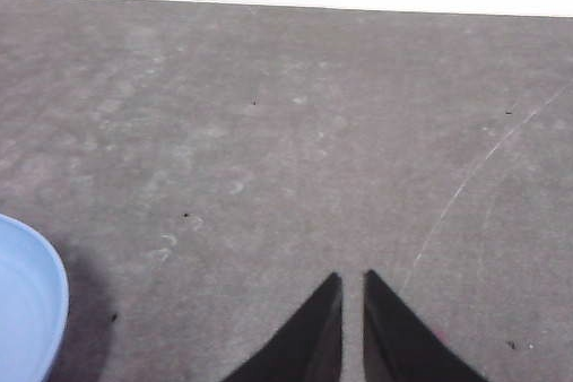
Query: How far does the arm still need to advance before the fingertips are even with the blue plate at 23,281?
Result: 116 mm
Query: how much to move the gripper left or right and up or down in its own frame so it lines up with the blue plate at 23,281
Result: left by 166 mm / down by 75 mm
